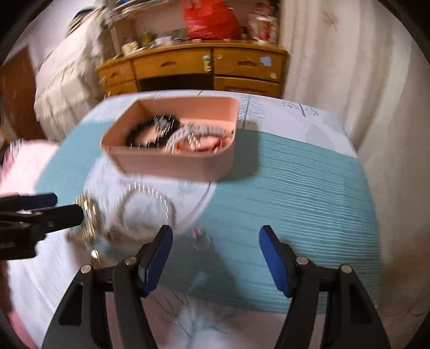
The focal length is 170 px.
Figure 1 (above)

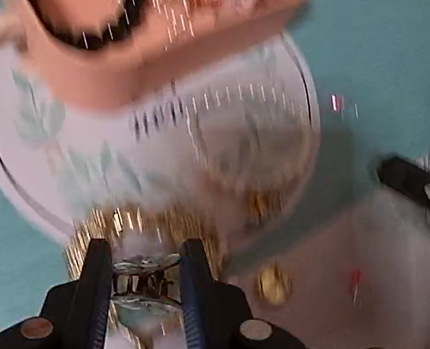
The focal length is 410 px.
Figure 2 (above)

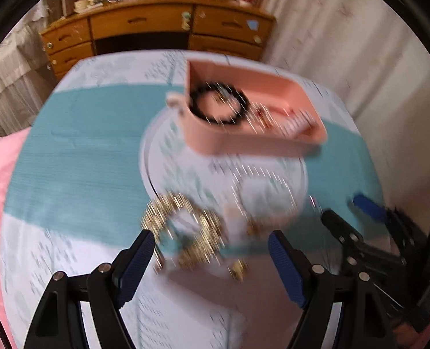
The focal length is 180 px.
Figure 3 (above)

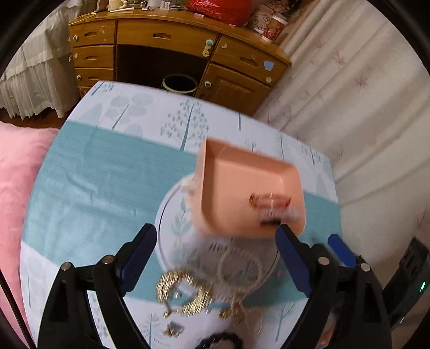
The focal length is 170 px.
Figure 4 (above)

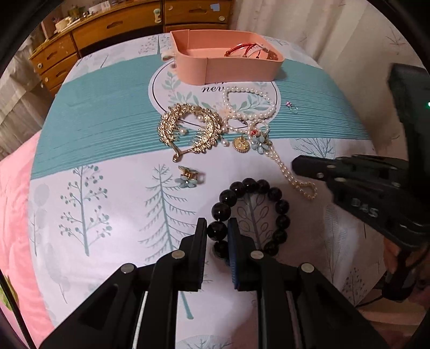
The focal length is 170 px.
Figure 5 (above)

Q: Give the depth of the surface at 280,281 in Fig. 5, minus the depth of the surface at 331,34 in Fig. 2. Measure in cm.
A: -22.9 cm
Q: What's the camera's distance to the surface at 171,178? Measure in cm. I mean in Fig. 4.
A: About 23.6 cm
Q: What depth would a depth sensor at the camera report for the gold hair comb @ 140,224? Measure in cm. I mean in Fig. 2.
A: About 19.1 cm
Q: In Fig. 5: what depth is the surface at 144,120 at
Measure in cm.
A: About 18.4 cm
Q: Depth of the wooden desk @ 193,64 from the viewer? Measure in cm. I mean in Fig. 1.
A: About 66.9 cm
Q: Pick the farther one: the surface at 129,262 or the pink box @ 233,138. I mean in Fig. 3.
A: The pink box @ 233,138
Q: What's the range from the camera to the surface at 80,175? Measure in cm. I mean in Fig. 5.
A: About 15.2 cm
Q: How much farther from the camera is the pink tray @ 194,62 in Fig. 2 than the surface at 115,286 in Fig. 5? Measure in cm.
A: 16.8 cm
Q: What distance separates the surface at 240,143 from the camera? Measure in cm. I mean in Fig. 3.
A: About 17.6 cm
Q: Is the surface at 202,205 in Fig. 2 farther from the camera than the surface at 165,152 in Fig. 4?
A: Nope
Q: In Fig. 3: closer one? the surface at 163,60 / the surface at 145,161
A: The surface at 145,161
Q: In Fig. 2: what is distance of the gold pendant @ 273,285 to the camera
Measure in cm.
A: About 20.2 cm
